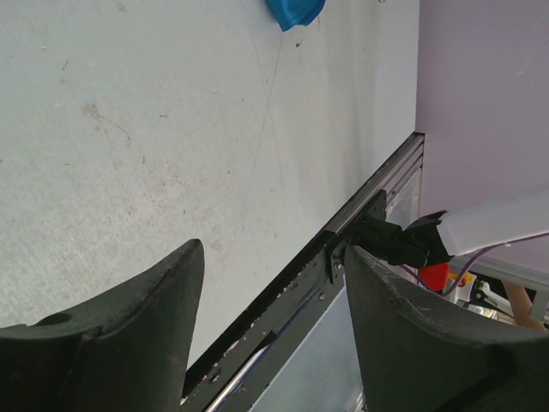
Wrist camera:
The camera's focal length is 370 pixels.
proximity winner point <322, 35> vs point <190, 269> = Point <190, 269>.
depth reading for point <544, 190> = 42.7 centimeters.
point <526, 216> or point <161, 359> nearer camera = Point <161, 359>.
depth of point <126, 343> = 7.3 centimeters.
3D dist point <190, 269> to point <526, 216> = 46.1 centimeters.
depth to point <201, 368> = 39.3 centimeters.
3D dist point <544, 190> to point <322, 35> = 31.8 centimeters.
